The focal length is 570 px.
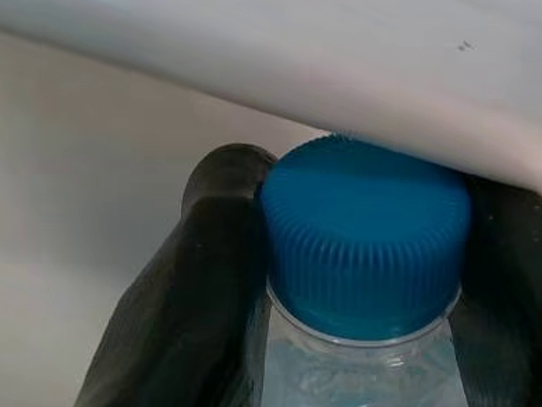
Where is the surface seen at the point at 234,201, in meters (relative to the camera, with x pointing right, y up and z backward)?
(-0.005, 0.000, -0.074)

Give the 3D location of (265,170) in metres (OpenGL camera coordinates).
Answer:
(-0.001, 0.005, -0.085)

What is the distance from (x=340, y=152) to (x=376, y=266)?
0.019 metres

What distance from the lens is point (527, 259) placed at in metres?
0.065

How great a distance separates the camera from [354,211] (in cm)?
7.5

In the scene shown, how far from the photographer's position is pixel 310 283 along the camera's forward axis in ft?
0.245

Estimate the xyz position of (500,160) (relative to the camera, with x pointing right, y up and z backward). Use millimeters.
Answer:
(30, 6, -73)

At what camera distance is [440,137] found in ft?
0.242

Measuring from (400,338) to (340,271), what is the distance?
0.048ft

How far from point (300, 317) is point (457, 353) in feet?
0.077

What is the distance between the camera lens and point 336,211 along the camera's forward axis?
75 millimetres

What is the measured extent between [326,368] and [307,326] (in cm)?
1.0

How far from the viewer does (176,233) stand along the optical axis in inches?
2.78

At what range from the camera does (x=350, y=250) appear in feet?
0.234

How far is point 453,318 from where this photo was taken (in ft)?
0.264

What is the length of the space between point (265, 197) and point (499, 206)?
0.031m

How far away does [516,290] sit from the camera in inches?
2.49
